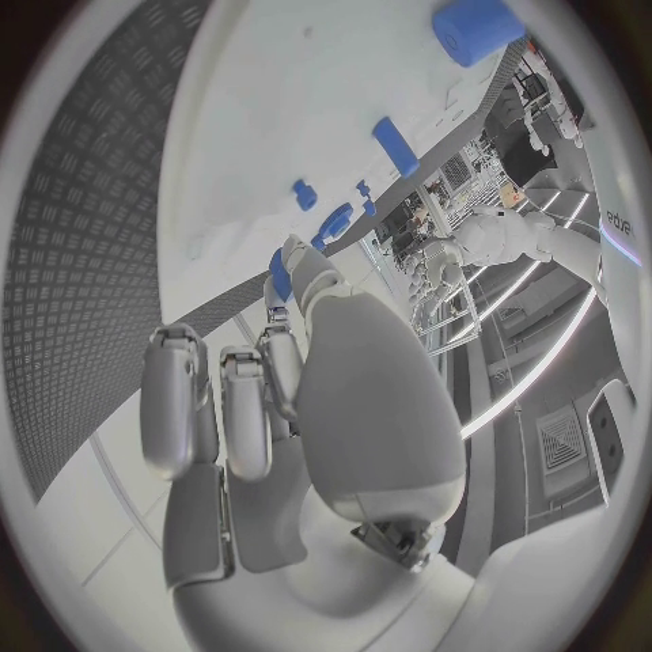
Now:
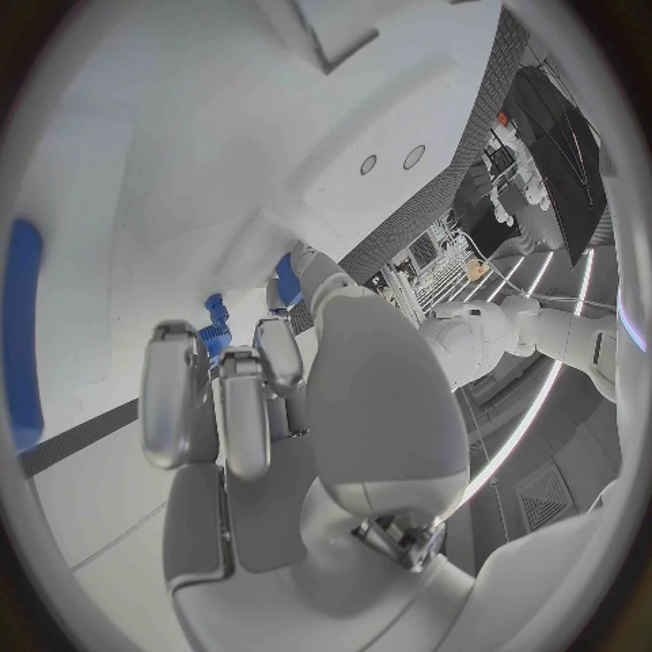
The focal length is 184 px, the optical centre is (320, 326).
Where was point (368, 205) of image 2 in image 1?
[430, 138]
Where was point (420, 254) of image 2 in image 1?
[452, 175]
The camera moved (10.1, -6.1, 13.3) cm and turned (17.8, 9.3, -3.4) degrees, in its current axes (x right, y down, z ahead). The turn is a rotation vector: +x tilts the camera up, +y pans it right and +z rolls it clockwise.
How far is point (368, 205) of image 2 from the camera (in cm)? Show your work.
In image 1: (430, 138)
Lens distortion: too large to triangulate
Depth by eye ≈ 16.0 cm
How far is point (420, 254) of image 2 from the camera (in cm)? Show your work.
In image 1: (452, 175)
Lens distortion: too large to triangulate
Depth by eye ≈ 254.5 cm
